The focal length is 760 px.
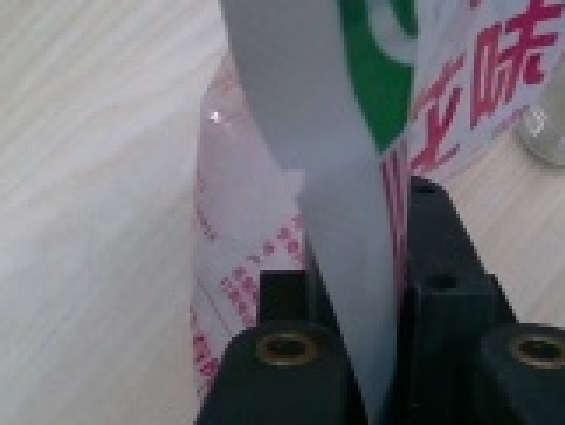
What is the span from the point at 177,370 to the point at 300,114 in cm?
19.5

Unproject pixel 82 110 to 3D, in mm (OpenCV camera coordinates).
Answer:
(-71, -36, 279)

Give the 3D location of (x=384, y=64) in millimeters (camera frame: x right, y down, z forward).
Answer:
(9, -13, 66)

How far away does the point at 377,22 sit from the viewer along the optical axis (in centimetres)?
6.4

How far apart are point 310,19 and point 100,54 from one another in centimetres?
23.9

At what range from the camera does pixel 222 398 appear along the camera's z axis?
6.9cm

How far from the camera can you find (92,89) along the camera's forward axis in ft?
0.92

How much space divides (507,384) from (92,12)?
25.8 centimetres

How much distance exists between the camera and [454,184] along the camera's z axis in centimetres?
26.4

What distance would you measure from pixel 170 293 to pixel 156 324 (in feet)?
0.04

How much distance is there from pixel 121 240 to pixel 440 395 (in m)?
0.20

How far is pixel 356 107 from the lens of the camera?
0.219 ft

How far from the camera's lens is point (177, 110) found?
0.910 feet

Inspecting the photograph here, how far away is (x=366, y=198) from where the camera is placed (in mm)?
72

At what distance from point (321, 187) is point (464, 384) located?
2.8 cm

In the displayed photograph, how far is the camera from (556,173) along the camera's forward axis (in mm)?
266

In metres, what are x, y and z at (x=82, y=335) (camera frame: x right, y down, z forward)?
(-0.065, 0.040, 0.252)

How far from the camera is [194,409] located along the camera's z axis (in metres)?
0.24
